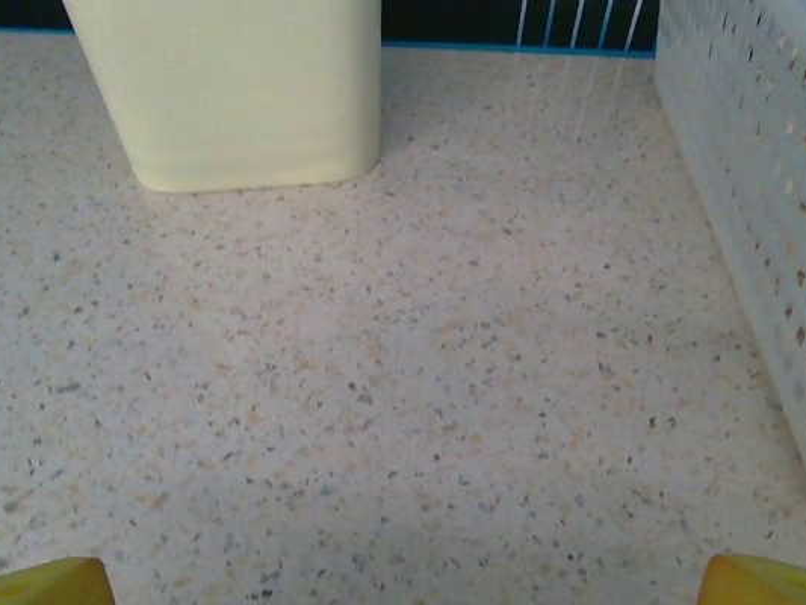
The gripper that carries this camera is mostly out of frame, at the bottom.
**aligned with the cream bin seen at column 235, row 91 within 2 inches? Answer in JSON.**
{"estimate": false}

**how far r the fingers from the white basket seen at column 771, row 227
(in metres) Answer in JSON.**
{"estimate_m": 0.180}

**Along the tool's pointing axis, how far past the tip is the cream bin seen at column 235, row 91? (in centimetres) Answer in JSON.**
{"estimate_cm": 19.3}

